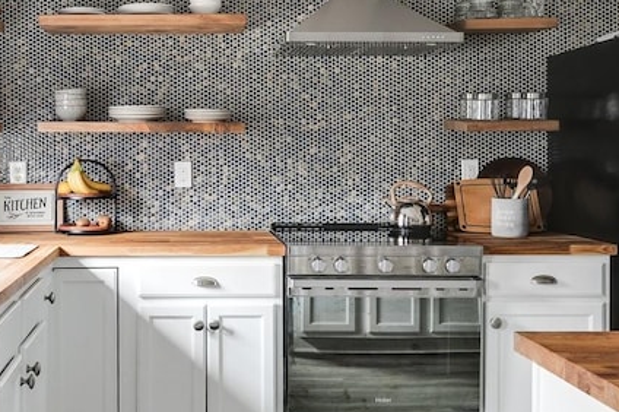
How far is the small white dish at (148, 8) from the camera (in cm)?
319.7
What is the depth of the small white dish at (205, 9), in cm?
321.5
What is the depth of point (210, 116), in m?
3.27
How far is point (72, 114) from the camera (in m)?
3.30
